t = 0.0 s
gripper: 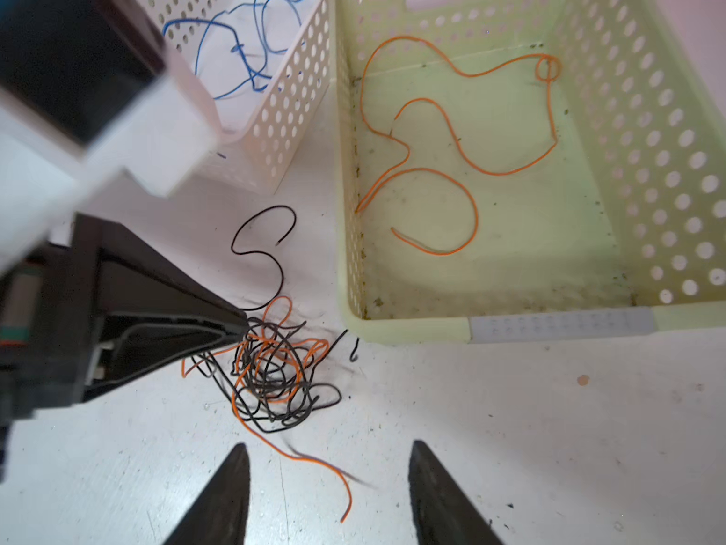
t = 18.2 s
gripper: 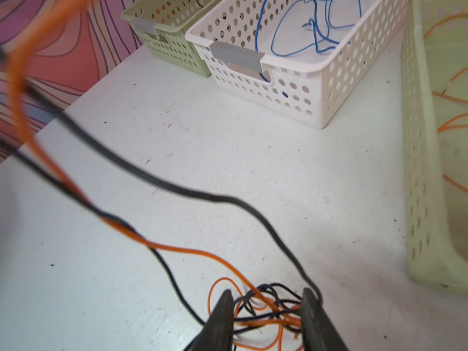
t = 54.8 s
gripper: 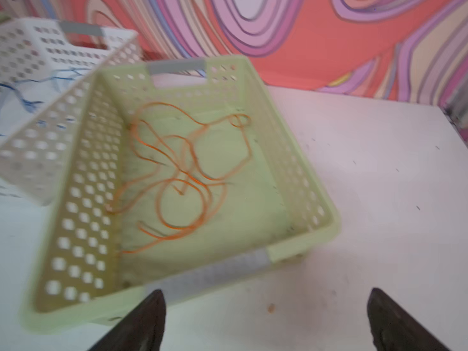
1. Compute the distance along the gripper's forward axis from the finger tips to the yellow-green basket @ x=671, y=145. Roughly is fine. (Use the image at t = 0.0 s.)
approx. 14 cm
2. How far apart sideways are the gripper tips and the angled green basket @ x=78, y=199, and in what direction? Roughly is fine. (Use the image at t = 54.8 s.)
left 16 cm
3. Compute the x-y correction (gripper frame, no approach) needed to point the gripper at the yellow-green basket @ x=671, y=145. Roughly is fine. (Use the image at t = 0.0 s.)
right 21 cm, up 7 cm
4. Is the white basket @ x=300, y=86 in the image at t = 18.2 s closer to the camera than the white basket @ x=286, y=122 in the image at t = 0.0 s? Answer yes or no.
yes
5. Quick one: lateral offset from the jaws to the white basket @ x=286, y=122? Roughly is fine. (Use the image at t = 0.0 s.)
left 3 cm
